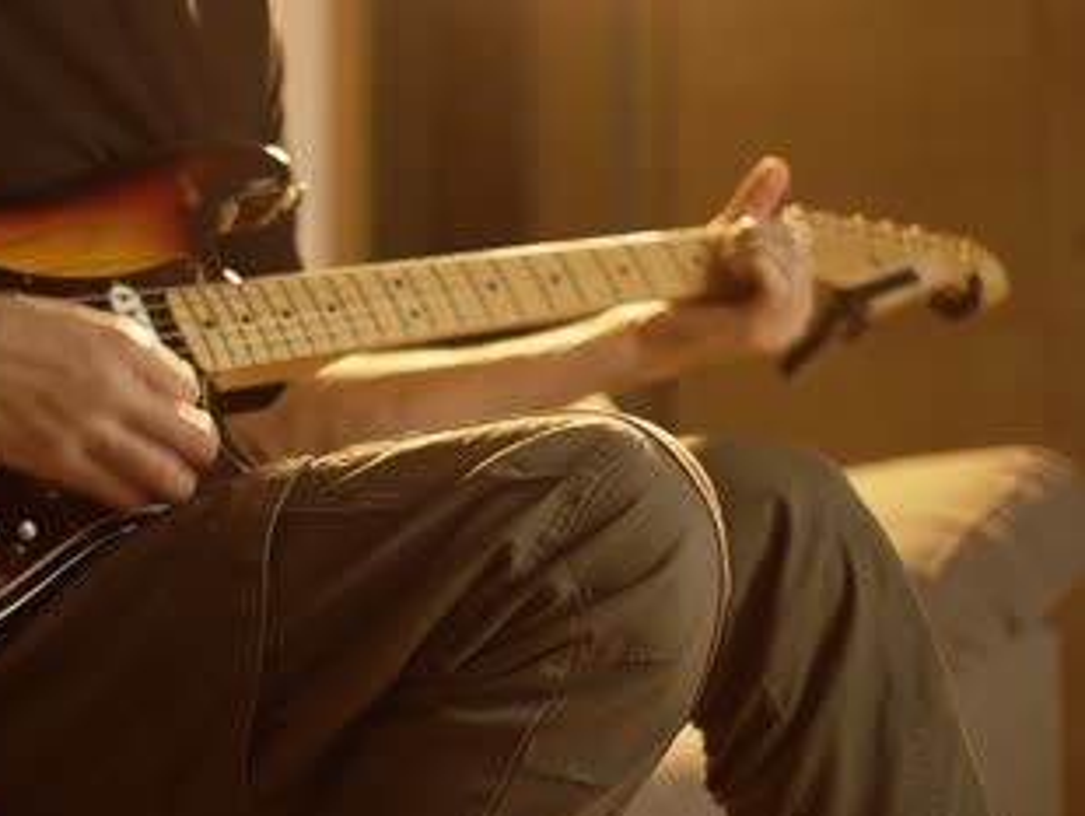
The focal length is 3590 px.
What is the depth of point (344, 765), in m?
2.011
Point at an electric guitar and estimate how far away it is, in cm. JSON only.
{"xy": [113, 243], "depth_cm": 226.9}
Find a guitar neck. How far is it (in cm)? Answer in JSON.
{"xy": [428, 299], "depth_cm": 243.8}
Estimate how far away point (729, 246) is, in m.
2.633
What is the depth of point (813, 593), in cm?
220.3
